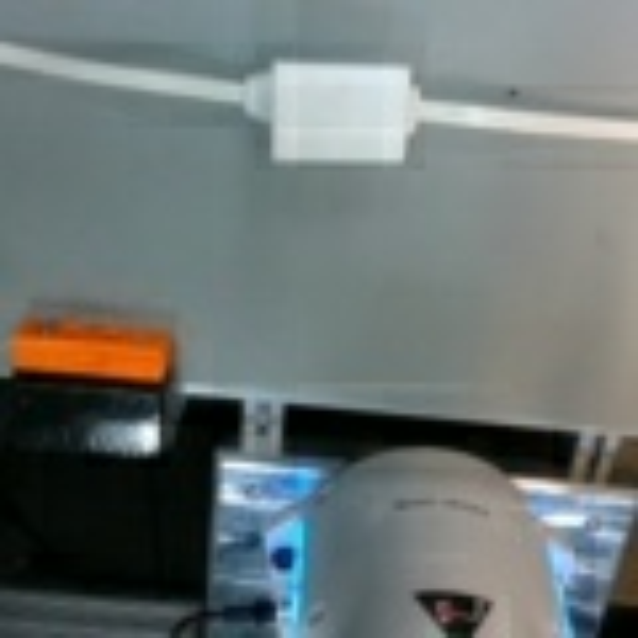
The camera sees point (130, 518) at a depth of 840 millimetres.
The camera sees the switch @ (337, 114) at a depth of 257 millimetres.
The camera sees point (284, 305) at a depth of 313 millimetres.
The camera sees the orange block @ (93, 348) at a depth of 308 millimetres.
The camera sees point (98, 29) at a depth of 274 millimetres.
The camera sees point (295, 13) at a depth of 269 millimetres.
